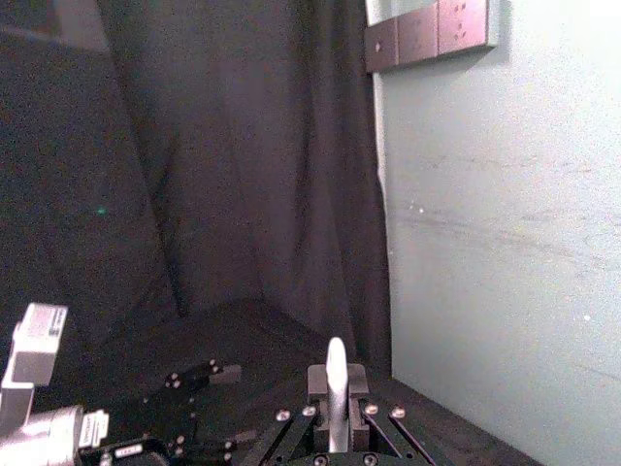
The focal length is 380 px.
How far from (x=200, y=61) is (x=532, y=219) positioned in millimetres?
667

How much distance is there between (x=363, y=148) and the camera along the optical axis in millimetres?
841

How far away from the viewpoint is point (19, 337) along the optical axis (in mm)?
245

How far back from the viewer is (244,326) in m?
0.77

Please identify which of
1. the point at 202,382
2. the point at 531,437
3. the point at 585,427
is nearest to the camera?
the point at 202,382

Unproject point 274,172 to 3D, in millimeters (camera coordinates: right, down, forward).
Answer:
(-79, -134, 837)

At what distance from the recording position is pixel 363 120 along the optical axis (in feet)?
2.72

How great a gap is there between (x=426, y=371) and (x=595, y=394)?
35.6cm

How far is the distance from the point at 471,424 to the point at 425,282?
43.0cm

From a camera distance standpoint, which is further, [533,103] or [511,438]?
[511,438]

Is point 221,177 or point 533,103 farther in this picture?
point 221,177

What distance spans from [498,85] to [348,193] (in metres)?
0.36

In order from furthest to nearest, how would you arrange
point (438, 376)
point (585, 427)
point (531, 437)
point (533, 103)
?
1. point (438, 376)
2. point (531, 437)
3. point (585, 427)
4. point (533, 103)

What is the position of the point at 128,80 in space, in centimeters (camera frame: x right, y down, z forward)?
(-32.6, -27.6, 68.0)

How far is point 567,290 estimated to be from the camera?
631mm

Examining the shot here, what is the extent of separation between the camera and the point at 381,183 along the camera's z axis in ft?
2.88

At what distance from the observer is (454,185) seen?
0.75 meters

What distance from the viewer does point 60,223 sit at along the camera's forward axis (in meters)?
0.67

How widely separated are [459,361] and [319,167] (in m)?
0.53

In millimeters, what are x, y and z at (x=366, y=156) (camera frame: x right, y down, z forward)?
(124, -170, 846)

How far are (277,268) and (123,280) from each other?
0.33 metres

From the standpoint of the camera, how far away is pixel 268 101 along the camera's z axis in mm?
789

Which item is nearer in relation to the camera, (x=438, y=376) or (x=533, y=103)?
(x=533, y=103)
